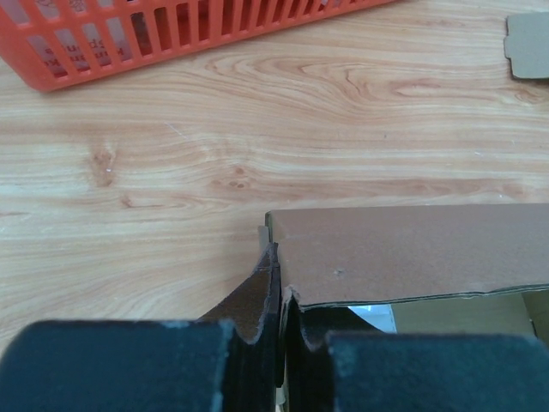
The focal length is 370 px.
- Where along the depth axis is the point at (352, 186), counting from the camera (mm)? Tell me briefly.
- The camera is 277 mm from the point at (352, 186).
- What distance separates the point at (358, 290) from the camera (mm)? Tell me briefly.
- Looks like 87 mm.
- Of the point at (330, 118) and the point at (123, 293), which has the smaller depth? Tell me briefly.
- The nearer one is the point at (123, 293).
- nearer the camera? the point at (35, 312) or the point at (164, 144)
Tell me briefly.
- The point at (35, 312), by the look of it.
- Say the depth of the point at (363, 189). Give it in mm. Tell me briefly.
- Approximately 277 mm.
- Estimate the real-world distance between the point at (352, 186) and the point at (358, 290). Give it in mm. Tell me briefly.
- I get 197 mm.
